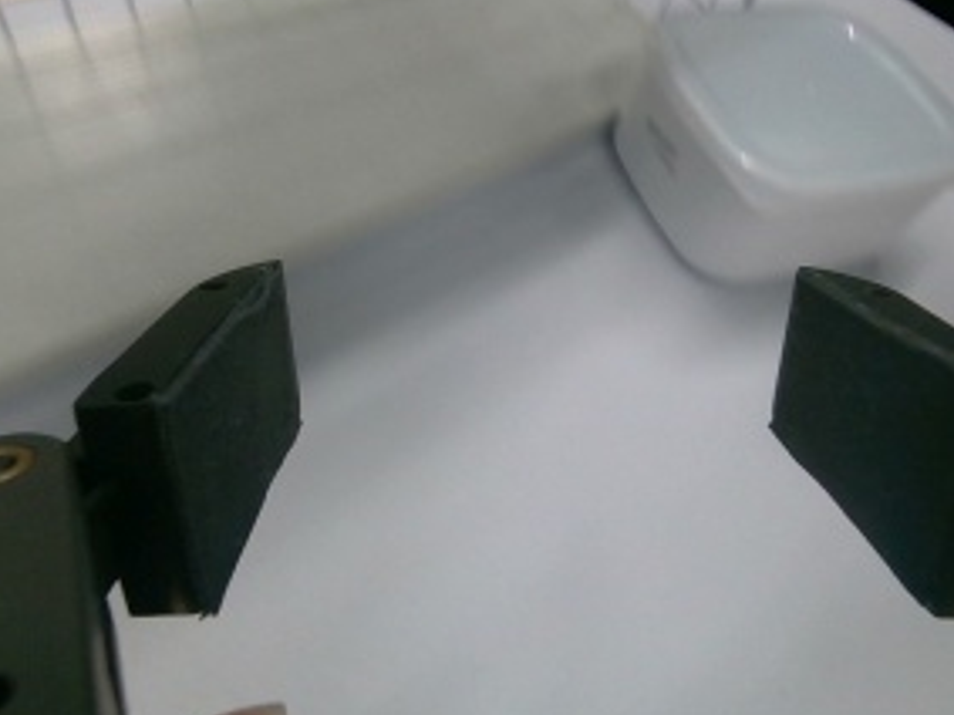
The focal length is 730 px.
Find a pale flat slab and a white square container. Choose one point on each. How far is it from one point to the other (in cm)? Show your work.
Pale flat slab: pixel (197, 112), depth ≈ 29.4 cm
White square container: pixel (793, 129), depth ≈ 27.5 cm
Offset in the image plane ≈ 23.3 cm
Depth offset = 29.4 − 27.5 = 1.9 cm
Total distance = √(offset in the image plane² + depth offset²) = √(23.3² + 1.9²) = 23.4 cm
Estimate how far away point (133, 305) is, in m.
0.240
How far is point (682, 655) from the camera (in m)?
0.222
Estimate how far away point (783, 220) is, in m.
0.271
